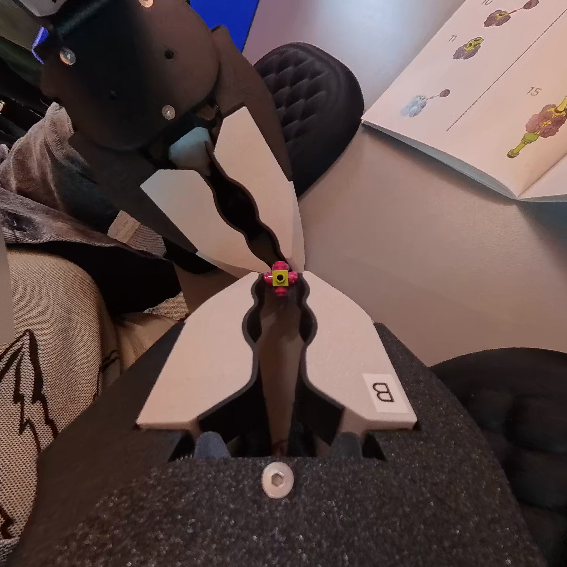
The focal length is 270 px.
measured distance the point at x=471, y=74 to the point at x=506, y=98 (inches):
1.0
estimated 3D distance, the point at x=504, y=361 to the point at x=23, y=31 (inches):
35.1
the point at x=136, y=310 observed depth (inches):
9.7
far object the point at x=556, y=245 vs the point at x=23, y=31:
point at x=23, y=31
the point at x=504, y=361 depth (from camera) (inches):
3.7
